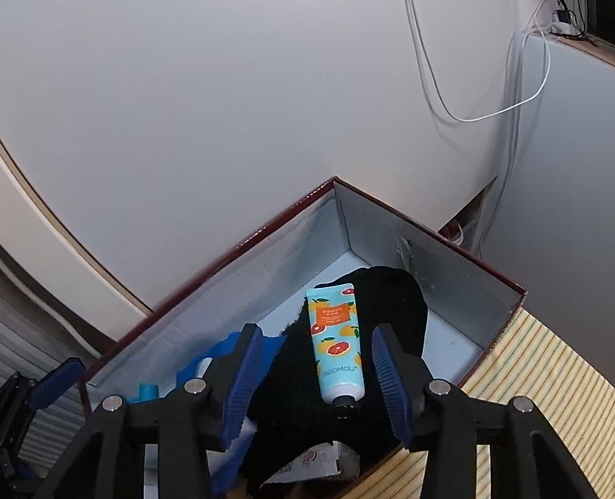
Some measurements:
**Which one is farther, camera-wise: the surface at (151, 77) or the surface at (417, 153)? Reply in plain English.**
I think the surface at (417, 153).

**Give the 3D distance separating the surface at (417, 153) and the surface at (151, 77). Reply in plain English.**
~29.1 cm

**Please give distance of the surface at (191, 358) from the surface at (139, 268). Reply in plain English.**
Approximately 11.6 cm.

